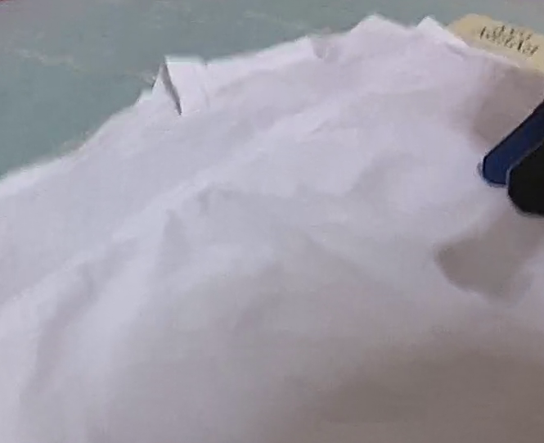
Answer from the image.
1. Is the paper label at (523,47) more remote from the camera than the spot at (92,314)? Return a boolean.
True
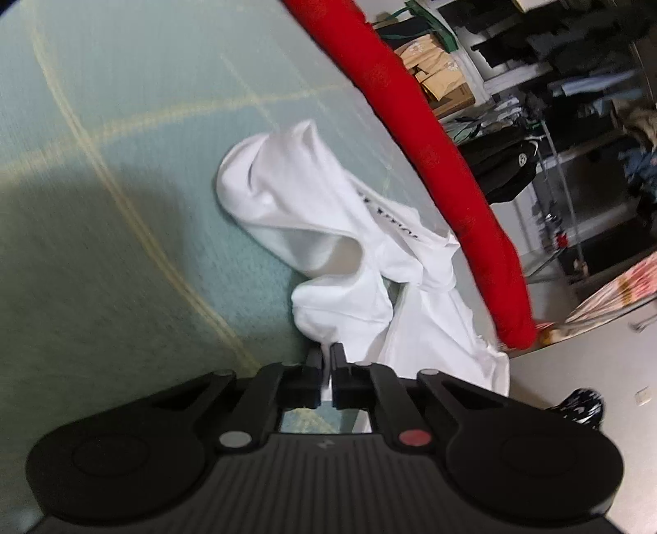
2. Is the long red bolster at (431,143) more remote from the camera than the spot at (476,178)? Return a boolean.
False
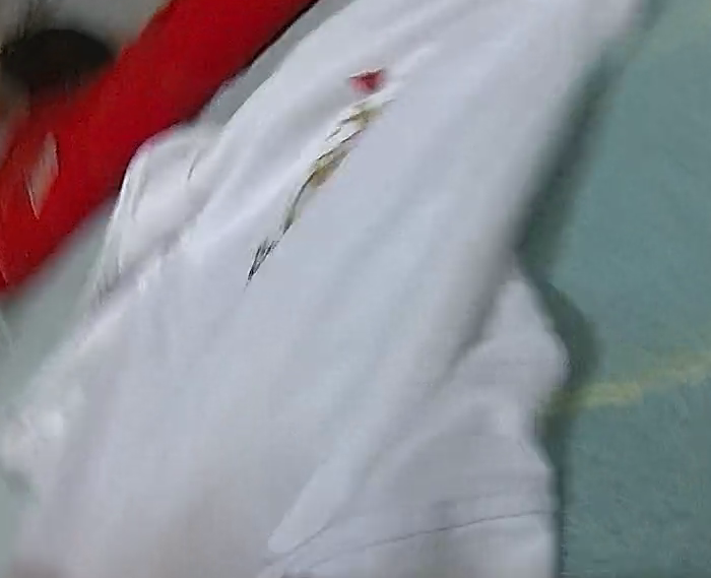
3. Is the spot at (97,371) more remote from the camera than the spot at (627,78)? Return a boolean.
True
